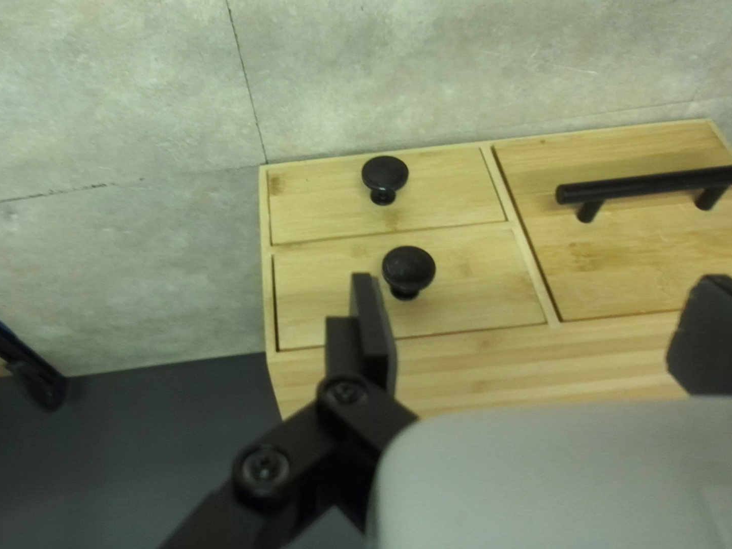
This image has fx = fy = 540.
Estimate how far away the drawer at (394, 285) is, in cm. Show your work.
Actual span ≈ 15.4 cm
Edges: (275, 298), (528, 272)
Span in pixels = sqrt((528 - 275)^2 + (298 - 272)^2) = 254 px
Distance = focal length * actual span / span in pixels = 540 * 15.4 / 254 = 32.7 cm
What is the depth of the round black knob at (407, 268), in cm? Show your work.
Actual span ≈ 2.9 cm
Edges: (396, 247), (420, 290)
Span in pixels = sqrt((420 - 396)^2 + (290 - 247)^2) = 49 px
Distance = focal length * actual span / span in pixels = 540 * 2.9 / 49 = 32.0 cm
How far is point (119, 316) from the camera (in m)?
0.566
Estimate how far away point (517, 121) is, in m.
0.389
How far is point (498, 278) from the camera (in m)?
0.326
